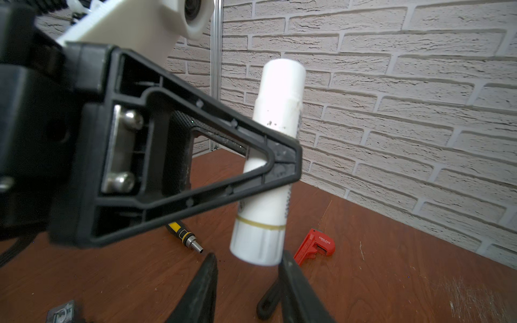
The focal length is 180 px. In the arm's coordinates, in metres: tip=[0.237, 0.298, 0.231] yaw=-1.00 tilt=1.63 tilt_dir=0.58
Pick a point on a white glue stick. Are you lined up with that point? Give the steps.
White glue stick: pixel (259, 228)
Where the gripper would land if lowered straight down: (245, 261)
Gap right in the picture ≈ 0.004 m
Gap up in the picture ≈ -0.006 m, ignoring height (the point only appears above the landing spot because of the viewpoint)
Picture right, in the arm's axes = (cos(yaw), sin(yaw)) = (cos(-1.00), sin(-1.00)) = (0.540, -0.841)
Picture up, in the arm's axes = (-sin(yaw), cos(yaw)) = (0.841, 0.540)
Move = gap right × picture right + gap up × picture up = 0.004 × (0.540, -0.841) + (-0.006) × (0.841, 0.540) = (-0.003, -0.007) m
Target = tip + move = (0.237, 0.298) + (-0.003, -0.007) = (0.234, 0.291) m
Distance to move = √((-0.003)² + (-0.007)²) = 0.008 m
Lined up (within 0.02 m)? 0.008 < 0.02, so yes
